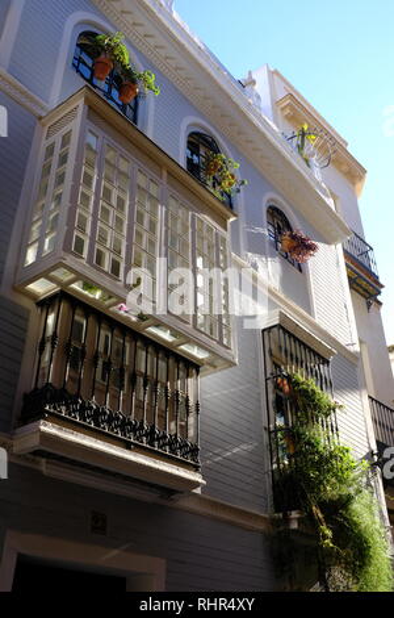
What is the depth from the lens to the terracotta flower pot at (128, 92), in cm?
830.5
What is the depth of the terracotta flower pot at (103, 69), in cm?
802.3
